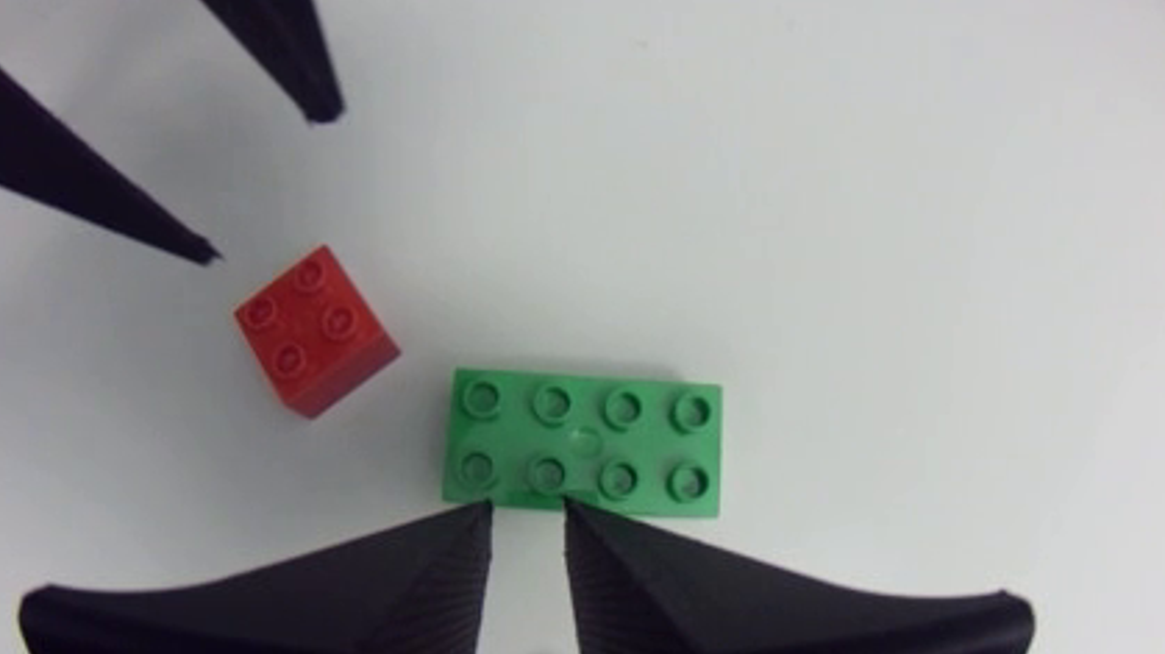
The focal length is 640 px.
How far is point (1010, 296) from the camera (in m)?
0.170
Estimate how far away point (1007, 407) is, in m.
0.160
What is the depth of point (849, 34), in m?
0.202
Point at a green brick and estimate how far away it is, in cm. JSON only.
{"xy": [607, 441], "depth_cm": 14.2}
